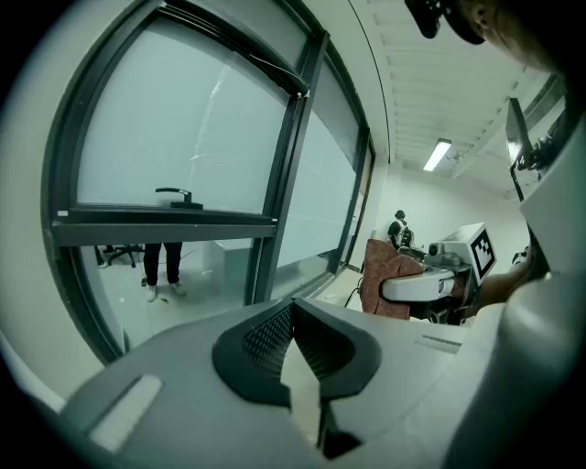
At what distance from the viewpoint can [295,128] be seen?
67.7 centimetres

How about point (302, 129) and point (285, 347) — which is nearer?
point (285, 347)

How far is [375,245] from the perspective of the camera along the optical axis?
0.179 m

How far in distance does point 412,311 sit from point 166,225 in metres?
0.632

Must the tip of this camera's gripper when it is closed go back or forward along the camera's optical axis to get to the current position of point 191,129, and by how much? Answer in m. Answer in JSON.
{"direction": "forward", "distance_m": 0.264}

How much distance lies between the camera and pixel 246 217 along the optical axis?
628mm

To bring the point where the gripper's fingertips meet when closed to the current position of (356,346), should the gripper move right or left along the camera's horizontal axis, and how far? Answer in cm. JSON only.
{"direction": "right", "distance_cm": 2.0}

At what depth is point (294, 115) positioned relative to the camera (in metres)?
0.649

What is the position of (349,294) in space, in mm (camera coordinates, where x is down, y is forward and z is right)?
(953, 1932, 856)

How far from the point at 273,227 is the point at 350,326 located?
73.7 cm

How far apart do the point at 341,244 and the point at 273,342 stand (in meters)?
2.265

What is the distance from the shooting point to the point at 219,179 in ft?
1.750

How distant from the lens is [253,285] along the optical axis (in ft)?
2.999

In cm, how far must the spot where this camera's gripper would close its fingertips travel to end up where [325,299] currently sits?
183.5

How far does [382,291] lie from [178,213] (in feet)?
1.884

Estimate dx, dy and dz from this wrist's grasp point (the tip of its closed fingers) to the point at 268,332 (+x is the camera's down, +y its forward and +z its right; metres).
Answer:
(0.009, -0.035, -0.023)

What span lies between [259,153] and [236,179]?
7.40 inches

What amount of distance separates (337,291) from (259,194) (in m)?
1.850

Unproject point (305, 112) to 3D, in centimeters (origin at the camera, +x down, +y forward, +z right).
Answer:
(-71.5, 66.8, 7.1)

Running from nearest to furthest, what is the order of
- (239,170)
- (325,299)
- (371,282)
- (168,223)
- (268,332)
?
(268,332)
(371,282)
(168,223)
(239,170)
(325,299)

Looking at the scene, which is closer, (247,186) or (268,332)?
(268,332)

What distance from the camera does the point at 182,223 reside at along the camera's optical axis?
0.411 m

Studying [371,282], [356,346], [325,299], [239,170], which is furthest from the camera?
[325,299]

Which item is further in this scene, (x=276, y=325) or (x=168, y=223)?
(x=168, y=223)

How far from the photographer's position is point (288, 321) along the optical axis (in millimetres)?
96

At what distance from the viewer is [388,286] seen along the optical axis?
0.141 metres

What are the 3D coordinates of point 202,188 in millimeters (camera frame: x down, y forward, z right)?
(-179, 488, -366)
